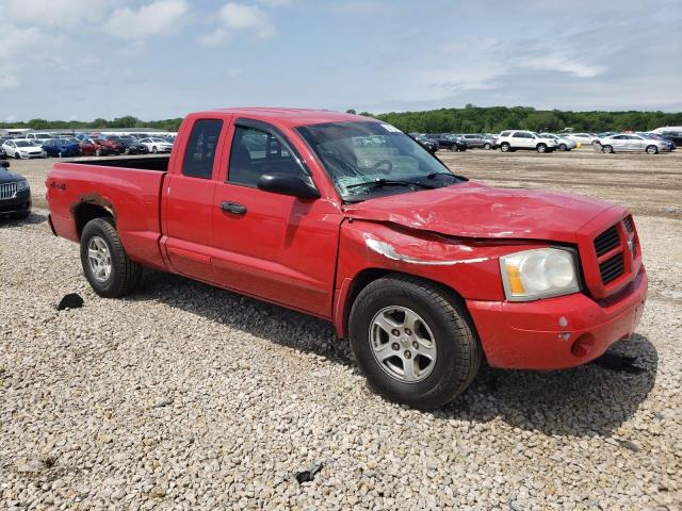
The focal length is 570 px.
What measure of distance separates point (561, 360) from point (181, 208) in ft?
10.5

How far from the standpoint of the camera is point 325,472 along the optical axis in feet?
9.78

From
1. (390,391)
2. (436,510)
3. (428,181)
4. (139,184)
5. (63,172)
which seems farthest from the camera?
(63,172)

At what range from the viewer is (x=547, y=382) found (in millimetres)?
3871

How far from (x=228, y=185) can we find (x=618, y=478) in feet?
10.6

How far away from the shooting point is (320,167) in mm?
3928

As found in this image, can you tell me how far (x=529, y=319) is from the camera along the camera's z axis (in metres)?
3.01

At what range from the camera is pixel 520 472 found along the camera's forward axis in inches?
116

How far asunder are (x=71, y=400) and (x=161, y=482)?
3.96 ft

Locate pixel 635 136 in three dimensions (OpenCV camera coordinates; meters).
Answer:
(21.56, -8.69, 41.47)

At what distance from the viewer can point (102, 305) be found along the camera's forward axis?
563 centimetres

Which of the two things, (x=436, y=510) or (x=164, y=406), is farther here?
(x=164, y=406)

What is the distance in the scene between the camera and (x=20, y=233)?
32.0 feet

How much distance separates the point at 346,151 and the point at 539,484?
2.51m

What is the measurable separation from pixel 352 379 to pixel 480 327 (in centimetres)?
119

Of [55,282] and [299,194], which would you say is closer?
[299,194]

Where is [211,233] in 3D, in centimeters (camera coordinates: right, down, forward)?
(-104, -17, 454)

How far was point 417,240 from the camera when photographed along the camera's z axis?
10.9ft

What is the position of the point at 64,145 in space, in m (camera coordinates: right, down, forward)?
(-21.95, -8.76, 45.00)

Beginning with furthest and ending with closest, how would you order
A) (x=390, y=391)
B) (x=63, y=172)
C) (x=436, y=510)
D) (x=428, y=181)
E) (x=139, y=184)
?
(x=63, y=172), (x=139, y=184), (x=428, y=181), (x=390, y=391), (x=436, y=510)

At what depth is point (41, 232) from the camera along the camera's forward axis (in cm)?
985

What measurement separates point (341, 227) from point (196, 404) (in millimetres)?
1486

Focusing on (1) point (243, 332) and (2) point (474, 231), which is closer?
(2) point (474, 231)
